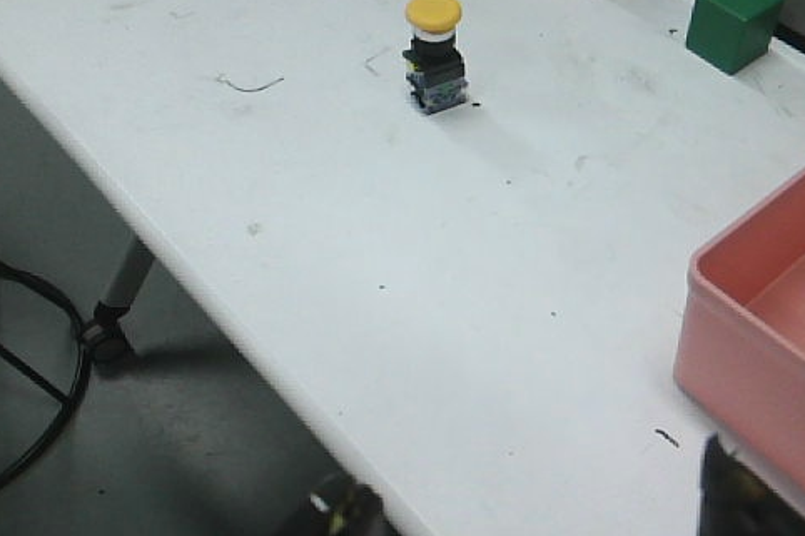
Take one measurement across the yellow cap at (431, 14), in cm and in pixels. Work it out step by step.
Actual size ≈ 3.7 cm
Edge pixels: (406, 14), (461, 14)
Apparent size = 461 - 406 = 55 px
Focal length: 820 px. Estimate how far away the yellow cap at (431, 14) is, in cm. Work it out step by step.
Depth = focal length · actual size / apparent size = 820 · 3.7 / 55 = 55.2 cm
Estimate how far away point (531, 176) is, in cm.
57.4
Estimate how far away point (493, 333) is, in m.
0.49
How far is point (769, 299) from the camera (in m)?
0.51
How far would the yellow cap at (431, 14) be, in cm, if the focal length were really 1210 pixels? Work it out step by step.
Depth = focal length · actual size / apparent size = 1210 · 3.7 / 55 = 81.4 cm
